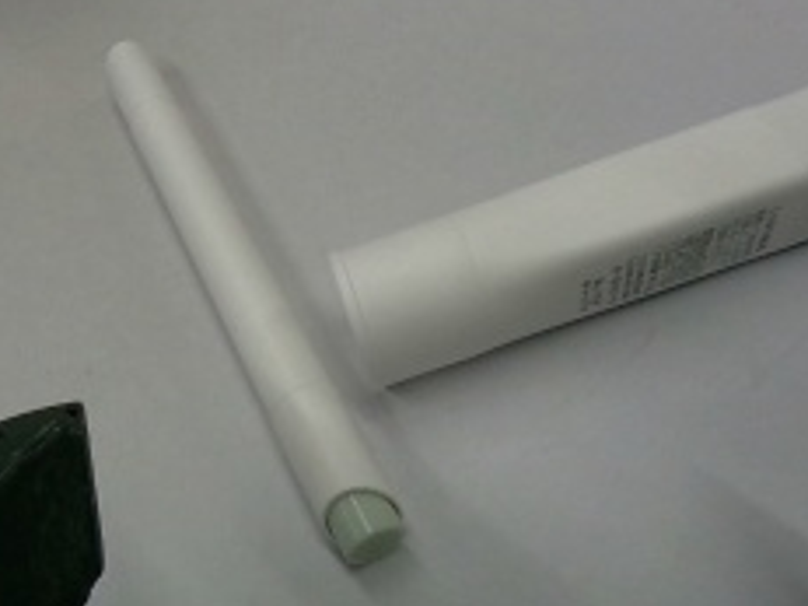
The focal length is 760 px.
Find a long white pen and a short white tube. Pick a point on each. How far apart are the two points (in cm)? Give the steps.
Long white pen: pixel (348, 488), depth ≈ 11.5 cm
Short white tube: pixel (711, 197), depth ≈ 12.0 cm
Difference across the image ≈ 7.3 cm
Depth difference = 12.0 - 11.5 = 0.5 cm
Straight-line distance = √(difference across the image² + depth difference²) = √(7.3² + 0.5²) = 7.3 cm
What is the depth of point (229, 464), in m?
0.134
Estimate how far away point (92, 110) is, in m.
0.194
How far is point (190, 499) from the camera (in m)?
0.132
